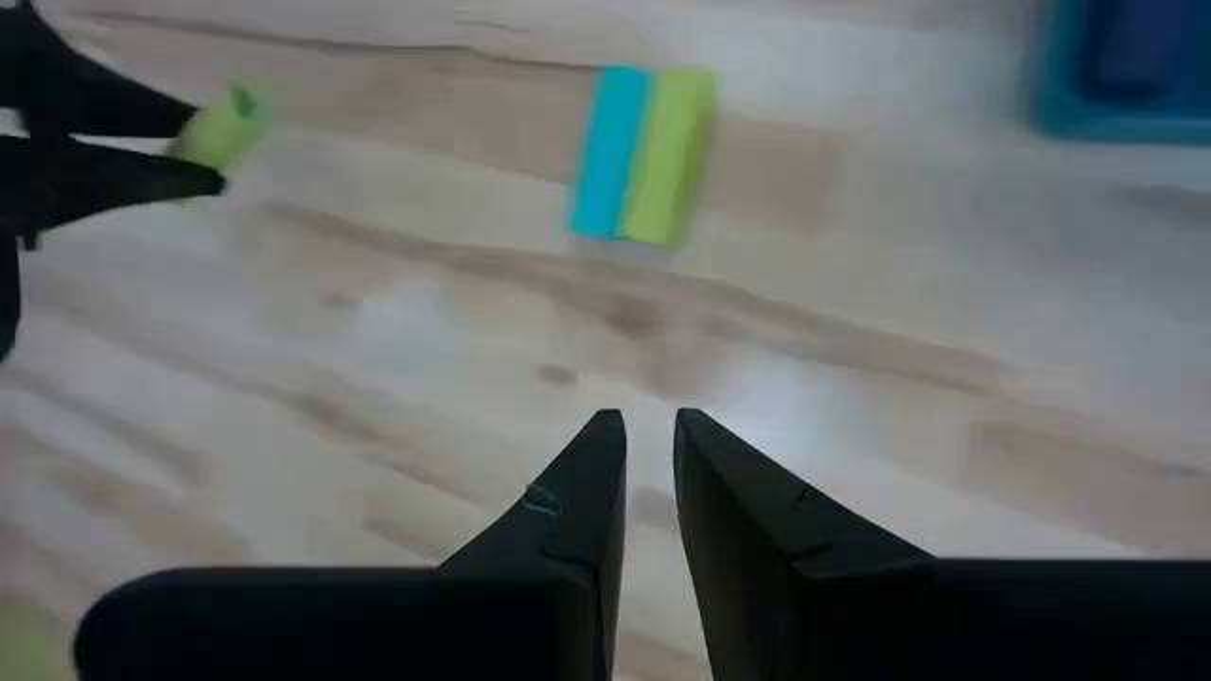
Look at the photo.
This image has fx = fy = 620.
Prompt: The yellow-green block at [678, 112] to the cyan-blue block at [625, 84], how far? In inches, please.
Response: 1.1 inches

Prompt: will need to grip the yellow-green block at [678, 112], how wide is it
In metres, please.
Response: 0.028 metres

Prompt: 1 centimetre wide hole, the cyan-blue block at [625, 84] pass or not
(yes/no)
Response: no

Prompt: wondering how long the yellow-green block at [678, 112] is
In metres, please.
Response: 0.075 metres

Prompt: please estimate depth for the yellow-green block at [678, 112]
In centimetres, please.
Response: 26.5 centimetres

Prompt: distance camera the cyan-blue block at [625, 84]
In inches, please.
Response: 10.7 inches

